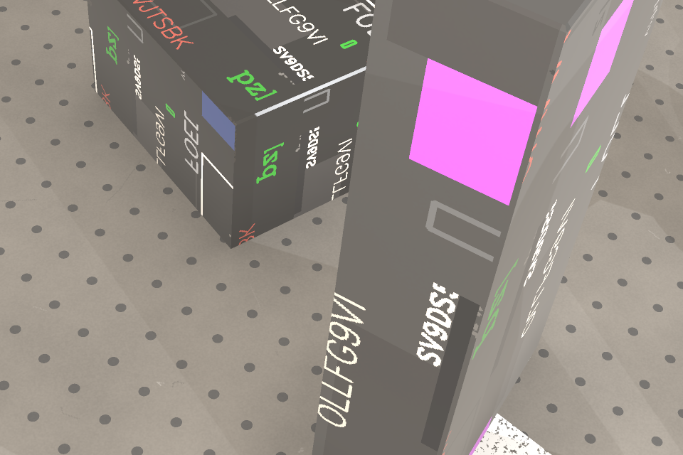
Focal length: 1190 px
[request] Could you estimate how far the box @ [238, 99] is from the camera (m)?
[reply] The box @ [238, 99] sits about 0.378 meters away.
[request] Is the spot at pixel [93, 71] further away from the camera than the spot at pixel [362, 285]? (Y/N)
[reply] Y
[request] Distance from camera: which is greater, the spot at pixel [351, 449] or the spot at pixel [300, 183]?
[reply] The farther one is the spot at pixel [300, 183].
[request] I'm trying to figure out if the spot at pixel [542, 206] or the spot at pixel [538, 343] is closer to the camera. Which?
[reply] That's the spot at pixel [542, 206].
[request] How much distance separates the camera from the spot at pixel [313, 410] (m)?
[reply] About 0.375 meters from the camera.
